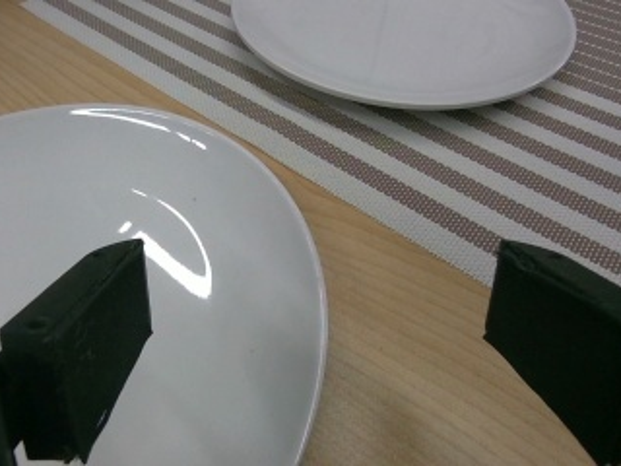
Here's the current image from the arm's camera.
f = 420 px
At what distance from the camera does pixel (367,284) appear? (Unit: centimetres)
16.6 centimetres.
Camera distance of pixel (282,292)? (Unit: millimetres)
144 millimetres.
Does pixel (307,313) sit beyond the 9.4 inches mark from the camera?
No.
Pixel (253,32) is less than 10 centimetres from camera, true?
No.
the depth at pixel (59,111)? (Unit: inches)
7.1 inches.
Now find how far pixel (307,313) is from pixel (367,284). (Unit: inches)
1.5 inches.
